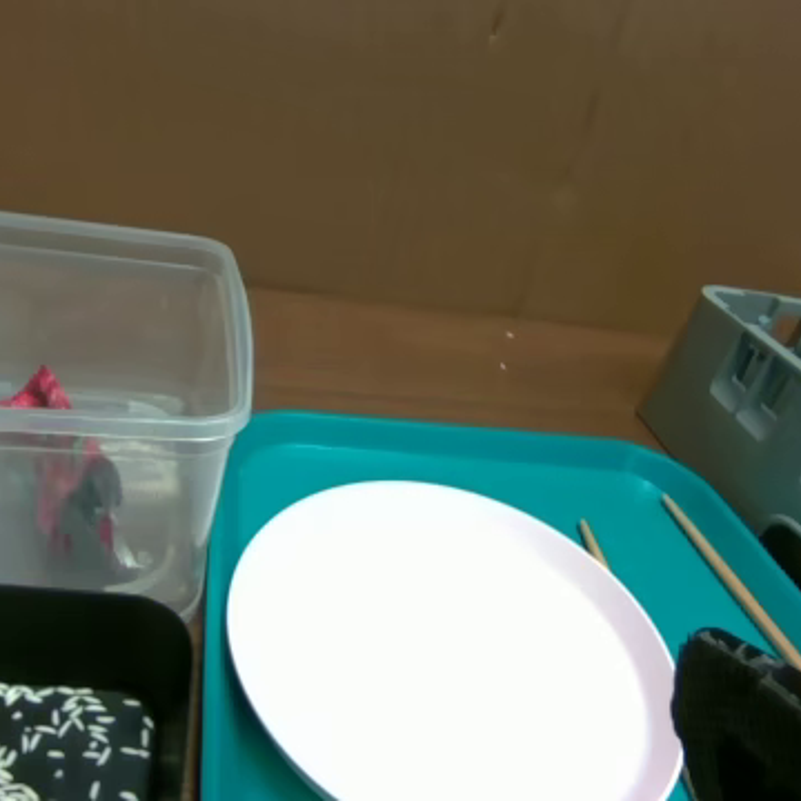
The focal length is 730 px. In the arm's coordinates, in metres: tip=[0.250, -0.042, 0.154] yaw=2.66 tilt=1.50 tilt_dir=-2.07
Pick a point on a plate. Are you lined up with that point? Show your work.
Plate: at (452, 664)
Where the gripper would land, going straight down: below the picture
Error right in the picture ~ 0.082 m
Error up in the picture ~ 0.137 m
Picture right, in the arm's axes = (cos(yaw), sin(yaw)) = (cos(2.66), sin(2.66)) = (-0.886, 0.463)
Picture up, in the arm's axes = (-sin(yaw), cos(yaw)) = (-0.463, -0.886)
Move = error right * picture right + error up * picture up = 0.082 * (-0.886, 0.463) + 0.137 * (-0.463, -0.886) = (-0.136, -0.083) m
New position = tip + move = (0.250, -0.042) + (-0.136, -0.083) = (0.114, -0.125) m
Distance to move = sqrt((-0.136)**2 + (-0.083)**2) = 0.159 m
Lined up (within 0.02 m)? 0.159 >= 0.02, so no
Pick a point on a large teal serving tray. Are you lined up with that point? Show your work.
Large teal serving tray: at (566, 477)
Where the gripper would land, going straight down: below the picture
Error right in the picture ~ 0.179 m
Error up in the picture ~ 0.297 m
Picture right, in the arm's axes = (cos(yaw), sin(yaw)) = (cos(2.66), sin(2.66)) = (-0.886, 0.463)
Picture up, in the arm's axes = (-sin(yaw), cos(yaw)) = (-0.463, -0.886)
Move = error right * picture right + error up * picture up = 0.179 * (-0.886, 0.463) + 0.297 * (-0.463, -0.886) = (-0.296, -0.180) m
New position = tip + move = (0.250, -0.042) + (-0.296, -0.180) = (-0.046, -0.222) m
Distance to move = sqrt((-0.296)**2 + (-0.180)**2) = 0.346 m
Lined up (within 0.02 m)? 0.346 >= 0.02, so no
